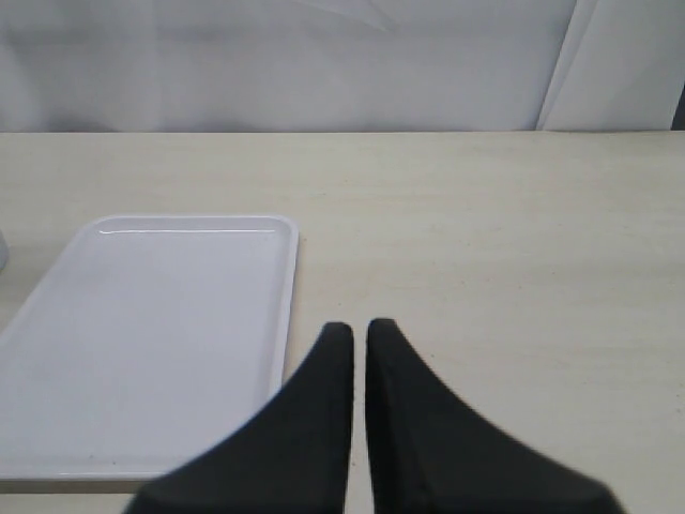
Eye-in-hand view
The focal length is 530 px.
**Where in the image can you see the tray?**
column 161, row 321

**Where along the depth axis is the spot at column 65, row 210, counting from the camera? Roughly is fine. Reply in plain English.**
The spot at column 65, row 210 is at a depth of 51 cm.

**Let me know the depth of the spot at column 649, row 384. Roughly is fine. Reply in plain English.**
The depth at the spot at column 649, row 384 is 34 cm.

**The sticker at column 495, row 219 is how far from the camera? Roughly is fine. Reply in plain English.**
I can't find the sticker in this picture.

